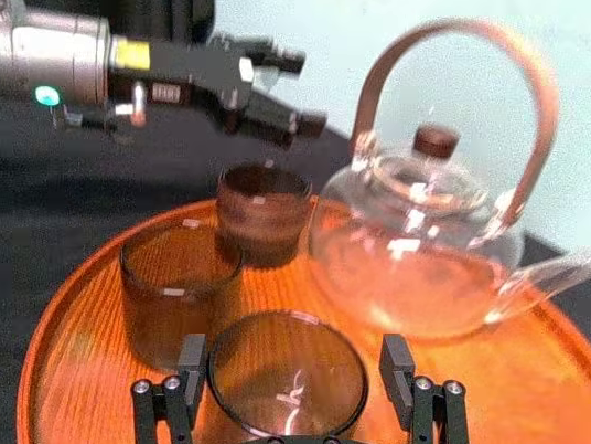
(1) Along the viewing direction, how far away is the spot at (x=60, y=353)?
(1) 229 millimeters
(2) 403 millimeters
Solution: 1
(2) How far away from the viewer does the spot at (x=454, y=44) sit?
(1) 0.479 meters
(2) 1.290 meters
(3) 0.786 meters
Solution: 1
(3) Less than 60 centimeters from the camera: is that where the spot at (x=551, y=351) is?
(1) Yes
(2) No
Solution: 1
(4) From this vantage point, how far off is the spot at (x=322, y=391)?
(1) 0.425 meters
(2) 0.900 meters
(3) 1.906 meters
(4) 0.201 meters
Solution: 4
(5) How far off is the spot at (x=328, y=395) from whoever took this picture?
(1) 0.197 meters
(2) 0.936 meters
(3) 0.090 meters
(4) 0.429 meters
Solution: 1
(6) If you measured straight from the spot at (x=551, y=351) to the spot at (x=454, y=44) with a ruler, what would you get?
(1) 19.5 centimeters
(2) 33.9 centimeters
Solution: 2
